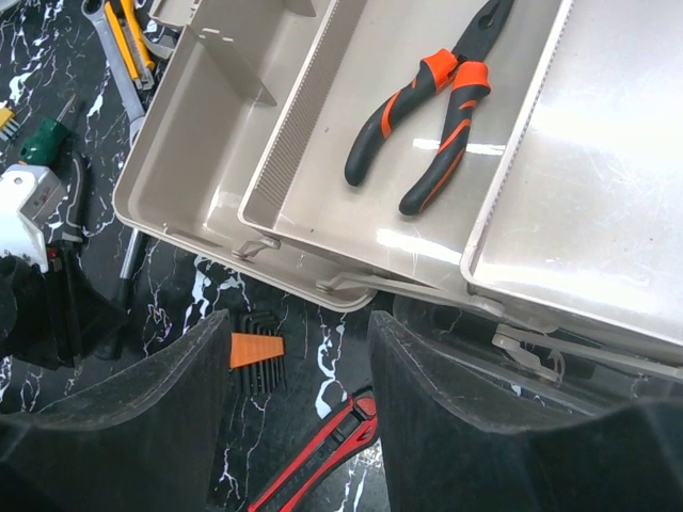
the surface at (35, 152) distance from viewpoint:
46 centimeters
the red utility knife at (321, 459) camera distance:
37 centimeters
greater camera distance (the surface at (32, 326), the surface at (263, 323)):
The surface at (263, 323)
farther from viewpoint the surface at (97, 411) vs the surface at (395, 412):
The surface at (395, 412)
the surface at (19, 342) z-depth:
31 centimeters
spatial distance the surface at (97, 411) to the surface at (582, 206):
19 centimeters
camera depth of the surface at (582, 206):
20 centimeters
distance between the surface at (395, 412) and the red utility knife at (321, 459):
29 centimeters
